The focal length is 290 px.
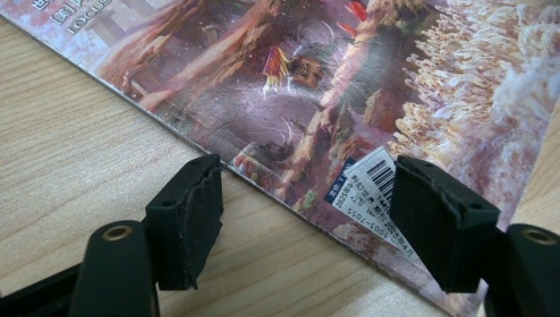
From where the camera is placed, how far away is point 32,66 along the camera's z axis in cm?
11.4

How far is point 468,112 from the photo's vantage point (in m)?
0.120

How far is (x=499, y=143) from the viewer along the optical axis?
4.64 inches

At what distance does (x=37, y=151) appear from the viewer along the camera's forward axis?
10.5 centimetres

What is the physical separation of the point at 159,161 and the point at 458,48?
0.453ft

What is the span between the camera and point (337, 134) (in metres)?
0.113

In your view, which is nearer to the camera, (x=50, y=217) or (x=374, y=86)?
(x=50, y=217)

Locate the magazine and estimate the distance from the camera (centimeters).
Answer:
(317,85), 11.9 centimeters

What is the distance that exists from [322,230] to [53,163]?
102mm

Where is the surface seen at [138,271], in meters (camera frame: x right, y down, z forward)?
(-0.026, 0.021, 0.053)

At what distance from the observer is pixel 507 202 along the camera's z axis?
0.113m

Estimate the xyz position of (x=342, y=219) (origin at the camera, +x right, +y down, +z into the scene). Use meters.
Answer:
(0.023, 0.022, 0.105)

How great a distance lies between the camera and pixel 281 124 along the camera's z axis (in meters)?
0.113

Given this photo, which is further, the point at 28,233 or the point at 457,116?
the point at 457,116

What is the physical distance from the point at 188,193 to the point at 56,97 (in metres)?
0.084

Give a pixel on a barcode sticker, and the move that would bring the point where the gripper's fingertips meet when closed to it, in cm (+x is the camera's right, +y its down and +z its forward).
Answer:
(374, 189), offset (2.6, 0.4, -0.5)

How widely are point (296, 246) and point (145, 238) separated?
0.187ft

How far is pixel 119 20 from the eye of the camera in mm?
120
